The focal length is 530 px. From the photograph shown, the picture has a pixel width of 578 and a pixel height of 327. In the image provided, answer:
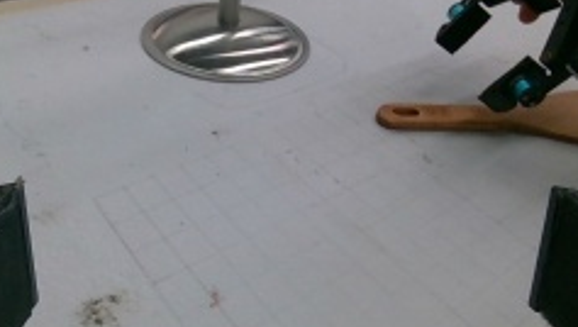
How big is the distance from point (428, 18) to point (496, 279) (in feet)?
1.15

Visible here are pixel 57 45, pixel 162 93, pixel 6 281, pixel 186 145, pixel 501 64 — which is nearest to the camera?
pixel 6 281

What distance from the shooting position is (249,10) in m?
0.52

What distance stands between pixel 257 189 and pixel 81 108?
5.70 inches

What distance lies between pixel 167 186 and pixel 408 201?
150 mm

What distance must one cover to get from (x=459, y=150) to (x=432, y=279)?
131 mm

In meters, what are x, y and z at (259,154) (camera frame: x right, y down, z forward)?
(-0.021, -0.006, 0.355)

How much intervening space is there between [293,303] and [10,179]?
0.601 ft

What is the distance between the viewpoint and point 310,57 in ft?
1.55

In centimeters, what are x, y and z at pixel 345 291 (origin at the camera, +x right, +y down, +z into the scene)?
(2.8, 6.6, 27.7)

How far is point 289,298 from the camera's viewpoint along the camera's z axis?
10.53 inches

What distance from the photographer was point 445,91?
45.7 centimetres

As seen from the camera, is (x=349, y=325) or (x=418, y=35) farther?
(x=418, y=35)

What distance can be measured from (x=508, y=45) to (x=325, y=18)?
0.18m

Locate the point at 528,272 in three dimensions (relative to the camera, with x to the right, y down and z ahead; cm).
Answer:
(13.2, 6.1, 31.0)

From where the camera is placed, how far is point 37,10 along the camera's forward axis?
47.5 cm

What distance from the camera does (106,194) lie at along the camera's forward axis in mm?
305

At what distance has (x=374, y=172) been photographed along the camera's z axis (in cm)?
35.9

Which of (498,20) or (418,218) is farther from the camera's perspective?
(498,20)

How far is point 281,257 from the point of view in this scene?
28.8cm

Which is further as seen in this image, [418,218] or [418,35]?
[418,35]

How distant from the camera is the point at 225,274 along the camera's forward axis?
27.3cm

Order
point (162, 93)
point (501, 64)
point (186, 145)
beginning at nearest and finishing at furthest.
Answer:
point (186, 145), point (162, 93), point (501, 64)
